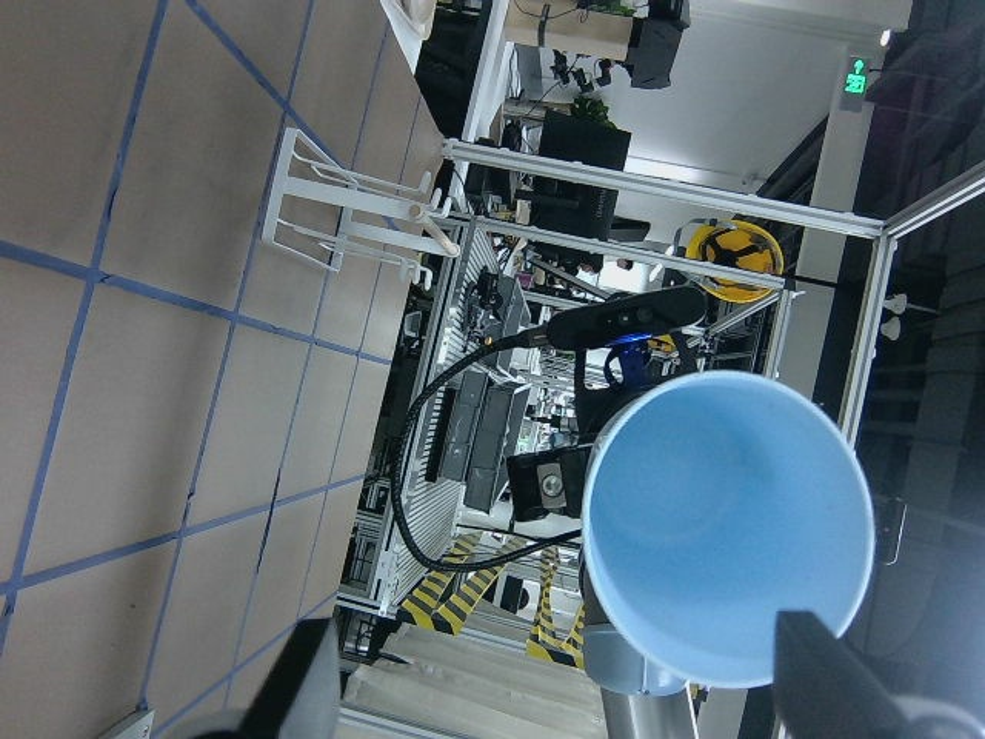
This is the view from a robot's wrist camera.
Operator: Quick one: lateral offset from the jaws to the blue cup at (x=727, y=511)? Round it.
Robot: Roughly 0.06 m right for the blue cup at (x=727, y=511).
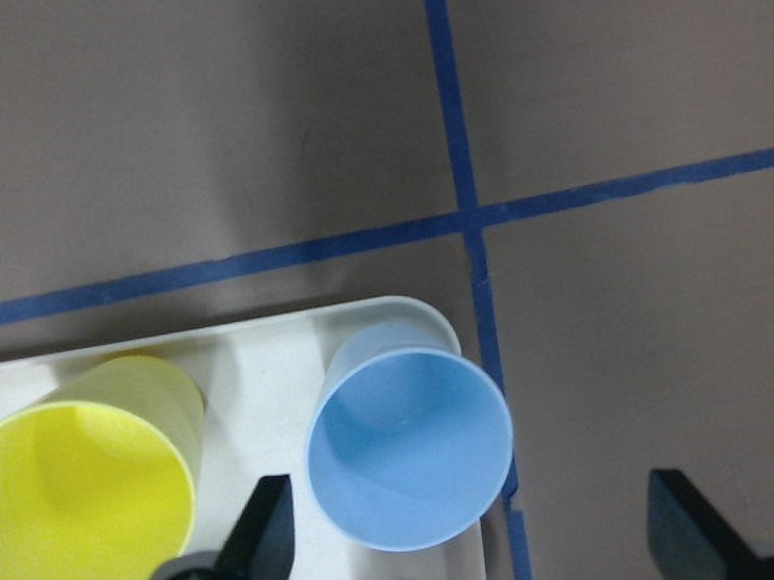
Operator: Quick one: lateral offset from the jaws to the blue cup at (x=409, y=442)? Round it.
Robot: Roughly 0.02 m left for the blue cup at (x=409, y=442).
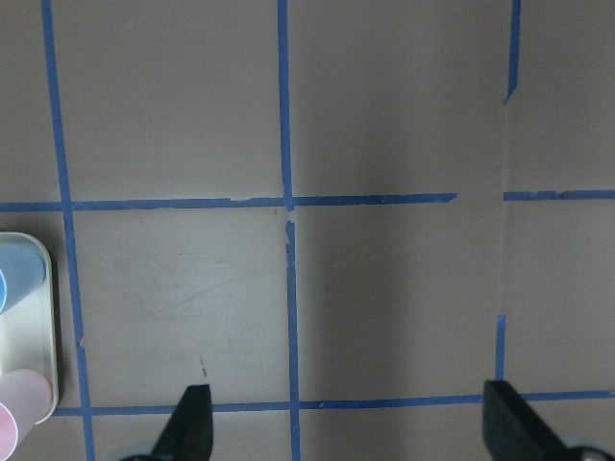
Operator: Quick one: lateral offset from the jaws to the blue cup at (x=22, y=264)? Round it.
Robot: Roughly 0.30 m left for the blue cup at (x=22, y=264).
